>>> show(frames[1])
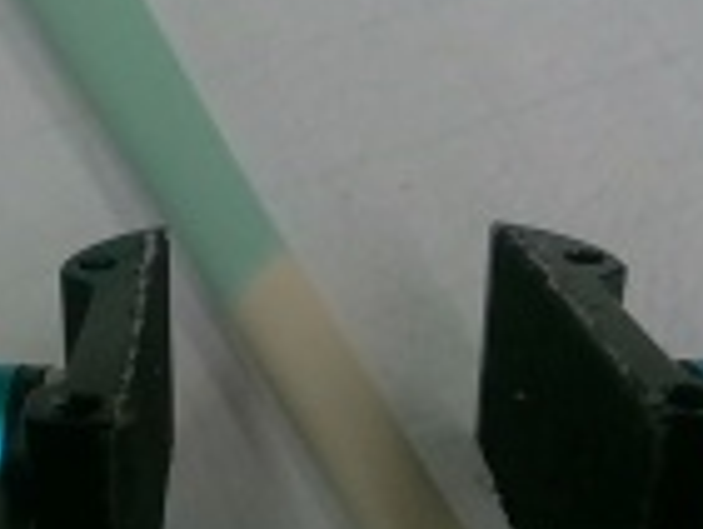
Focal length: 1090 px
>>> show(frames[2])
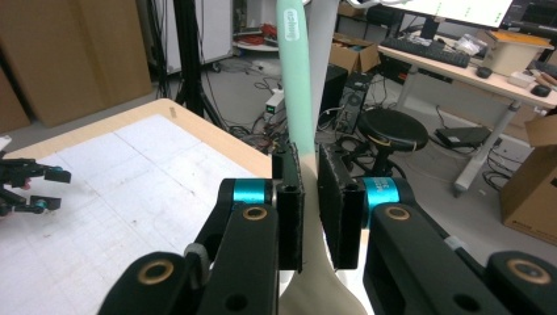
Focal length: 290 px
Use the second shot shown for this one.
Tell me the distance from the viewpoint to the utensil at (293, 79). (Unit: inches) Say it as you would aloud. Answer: Five inches
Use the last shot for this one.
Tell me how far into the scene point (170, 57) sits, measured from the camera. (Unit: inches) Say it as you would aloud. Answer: Eighty-nine inches
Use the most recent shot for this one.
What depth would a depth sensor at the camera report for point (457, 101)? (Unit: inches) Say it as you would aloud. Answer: Sixty-nine inches
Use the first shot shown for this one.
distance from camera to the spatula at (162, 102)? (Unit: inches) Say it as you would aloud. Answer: Five inches
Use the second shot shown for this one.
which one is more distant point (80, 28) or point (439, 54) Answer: Point (80, 28)
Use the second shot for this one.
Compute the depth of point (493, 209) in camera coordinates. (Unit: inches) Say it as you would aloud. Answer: Sixty inches
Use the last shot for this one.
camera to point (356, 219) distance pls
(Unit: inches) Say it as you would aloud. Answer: Three inches
